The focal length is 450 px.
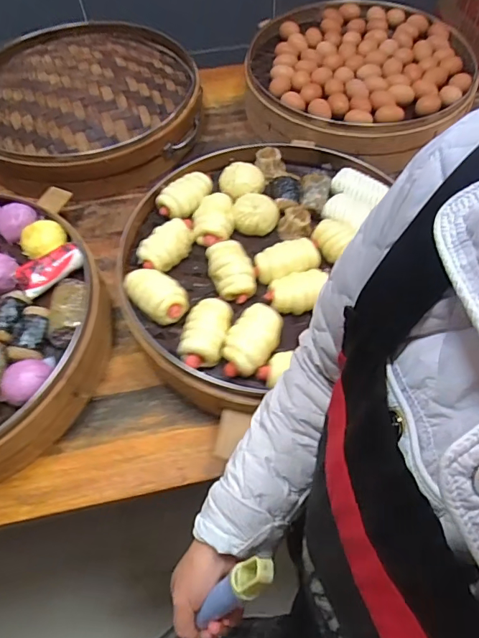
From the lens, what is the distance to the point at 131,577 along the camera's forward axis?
4.720 ft

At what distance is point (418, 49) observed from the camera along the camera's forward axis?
1034 mm

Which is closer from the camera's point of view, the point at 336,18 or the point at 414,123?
the point at 414,123

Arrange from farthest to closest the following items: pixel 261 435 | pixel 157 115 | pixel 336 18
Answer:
pixel 336 18, pixel 157 115, pixel 261 435

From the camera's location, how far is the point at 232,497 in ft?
1.42

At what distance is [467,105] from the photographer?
37.50 inches

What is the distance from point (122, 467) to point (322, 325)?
41.6 centimetres

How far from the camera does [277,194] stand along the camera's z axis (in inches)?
31.46

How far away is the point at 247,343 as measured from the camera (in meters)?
0.65

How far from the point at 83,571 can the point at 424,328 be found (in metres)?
1.60

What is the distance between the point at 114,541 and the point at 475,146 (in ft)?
5.31

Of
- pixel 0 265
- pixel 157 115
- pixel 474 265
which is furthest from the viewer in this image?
pixel 157 115

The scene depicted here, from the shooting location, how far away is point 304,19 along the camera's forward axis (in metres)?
1.17

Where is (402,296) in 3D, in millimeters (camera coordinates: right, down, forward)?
(81, -11, 225)

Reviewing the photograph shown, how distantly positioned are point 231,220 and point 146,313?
0.23 m

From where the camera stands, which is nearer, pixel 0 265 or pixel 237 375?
pixel 237 375

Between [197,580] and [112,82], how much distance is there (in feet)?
3.09

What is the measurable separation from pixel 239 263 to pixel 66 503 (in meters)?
0.42

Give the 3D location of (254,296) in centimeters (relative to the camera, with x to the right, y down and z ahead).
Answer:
(2.4, -3.6, 70.3)

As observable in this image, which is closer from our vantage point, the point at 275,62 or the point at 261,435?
the point at 261,435

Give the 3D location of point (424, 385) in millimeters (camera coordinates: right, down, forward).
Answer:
(88, 31, 215)

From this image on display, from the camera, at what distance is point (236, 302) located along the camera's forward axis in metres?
0.70

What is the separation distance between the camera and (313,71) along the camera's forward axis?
100.8 cm
